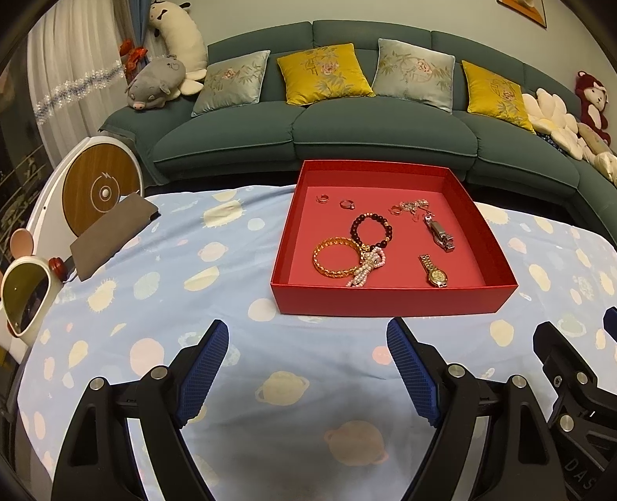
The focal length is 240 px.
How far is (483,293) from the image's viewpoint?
177 millimetres

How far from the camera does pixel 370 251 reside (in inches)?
10.93

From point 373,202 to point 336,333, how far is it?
213mm

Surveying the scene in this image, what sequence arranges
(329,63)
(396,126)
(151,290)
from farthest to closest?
(329,63), (396,126), (151,290)

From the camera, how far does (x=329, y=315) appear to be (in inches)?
8.76

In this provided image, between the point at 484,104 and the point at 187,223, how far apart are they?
1346mm

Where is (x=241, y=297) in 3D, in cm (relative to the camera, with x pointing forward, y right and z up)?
(24.7, -7.1, -5.0)

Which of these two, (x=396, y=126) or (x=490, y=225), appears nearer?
(x=490, y=225)

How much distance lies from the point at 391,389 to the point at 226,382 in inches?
5.64

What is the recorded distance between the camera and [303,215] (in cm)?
33.8

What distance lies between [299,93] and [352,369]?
114.4cm

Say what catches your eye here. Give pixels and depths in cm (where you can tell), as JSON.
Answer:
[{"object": "brown pouch", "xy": [112, 236], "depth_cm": 34.4}, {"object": "dark bead bracelet", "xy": [372, 231]}, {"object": "tangled chain", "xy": [415, 204]}, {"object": "green sofa", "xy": [315, 130], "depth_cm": 78.8}, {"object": "shallow red box", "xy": [390, 300], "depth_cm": 19.6}, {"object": "silver watch", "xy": [440, 234], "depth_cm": 27.6}]

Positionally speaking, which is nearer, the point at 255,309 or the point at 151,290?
the point at 255,309

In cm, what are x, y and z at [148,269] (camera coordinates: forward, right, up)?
(29.3, -23.0, -2.5)

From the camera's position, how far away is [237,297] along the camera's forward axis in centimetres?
24.7

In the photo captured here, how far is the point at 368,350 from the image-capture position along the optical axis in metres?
0.197

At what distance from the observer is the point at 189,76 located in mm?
1054

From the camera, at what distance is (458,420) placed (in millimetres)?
43
